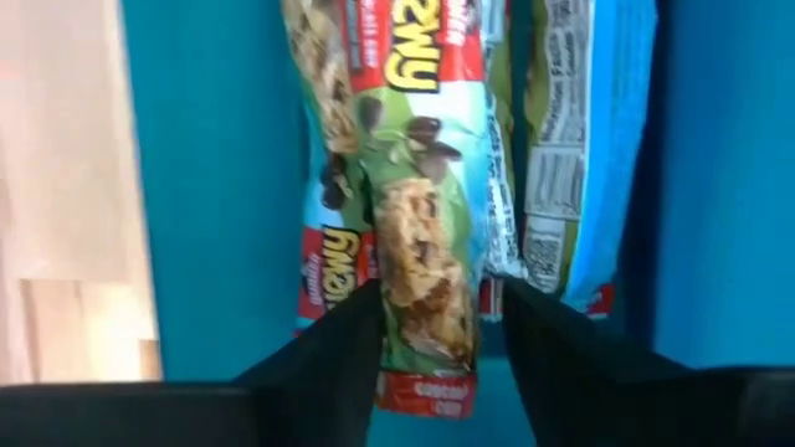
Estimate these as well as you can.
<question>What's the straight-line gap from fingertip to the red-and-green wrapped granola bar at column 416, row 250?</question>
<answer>1.8 cm</answer>
